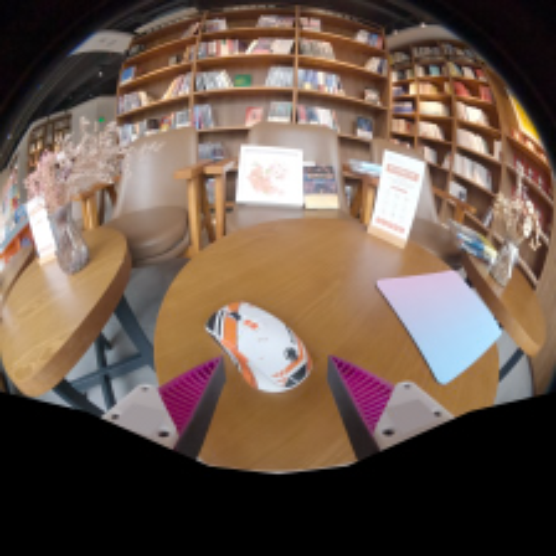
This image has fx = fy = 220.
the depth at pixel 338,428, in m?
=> 0.161 m
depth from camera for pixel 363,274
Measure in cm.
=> 35.9 cm
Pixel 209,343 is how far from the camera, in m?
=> 0.233 m
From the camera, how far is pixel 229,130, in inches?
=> 64.5 in
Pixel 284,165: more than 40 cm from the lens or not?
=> yes
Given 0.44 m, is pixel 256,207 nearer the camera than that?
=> no
